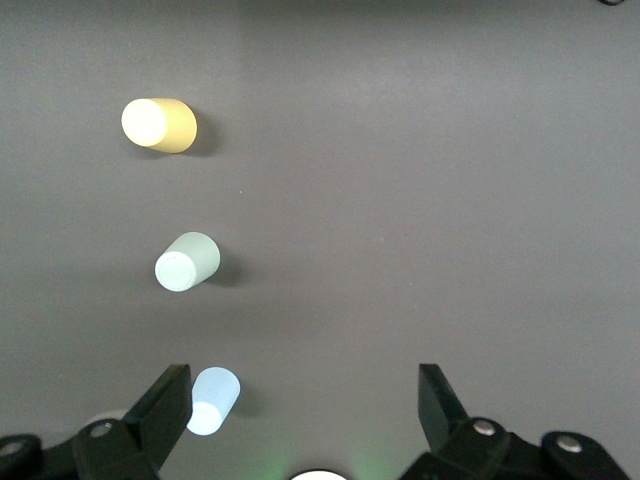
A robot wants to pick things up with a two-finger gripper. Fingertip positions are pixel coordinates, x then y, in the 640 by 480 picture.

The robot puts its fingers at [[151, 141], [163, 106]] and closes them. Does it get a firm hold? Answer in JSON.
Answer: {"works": false, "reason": "too_narrow"}

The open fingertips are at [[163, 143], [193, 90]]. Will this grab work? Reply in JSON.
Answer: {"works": false, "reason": "finger_hits_object"}

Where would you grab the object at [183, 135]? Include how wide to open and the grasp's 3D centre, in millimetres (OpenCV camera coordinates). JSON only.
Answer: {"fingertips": [[157, 157], [159, 90]], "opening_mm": 84, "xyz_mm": [-213, -152, 500]}

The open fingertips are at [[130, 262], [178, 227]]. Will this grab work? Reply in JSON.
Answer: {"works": false, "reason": "misses"}

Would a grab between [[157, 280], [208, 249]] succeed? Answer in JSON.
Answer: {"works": true}

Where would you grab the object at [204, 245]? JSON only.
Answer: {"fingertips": [[163, 240], [200, 292]]}

